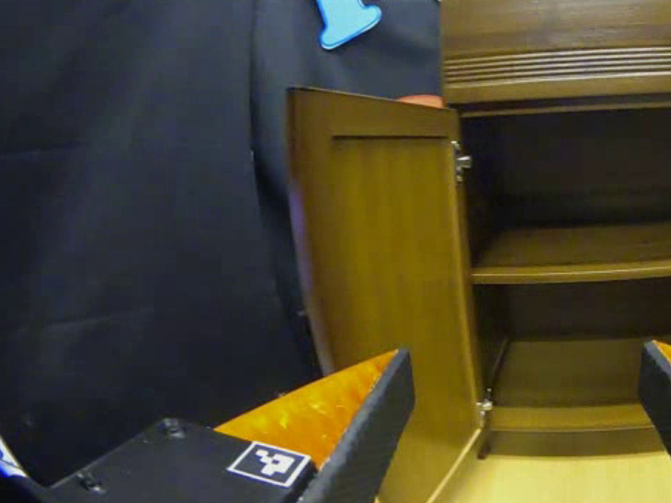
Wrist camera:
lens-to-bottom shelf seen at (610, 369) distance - 0.676 m.
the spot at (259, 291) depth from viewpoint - 1.115 m.
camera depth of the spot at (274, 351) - 1.151 m.
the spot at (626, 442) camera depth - 0.548 m.
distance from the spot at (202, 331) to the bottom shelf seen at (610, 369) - 0.828 m.
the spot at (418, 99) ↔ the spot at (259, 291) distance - 0.639 m.
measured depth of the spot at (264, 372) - 1.120 m.
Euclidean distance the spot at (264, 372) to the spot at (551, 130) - 0.931 m.
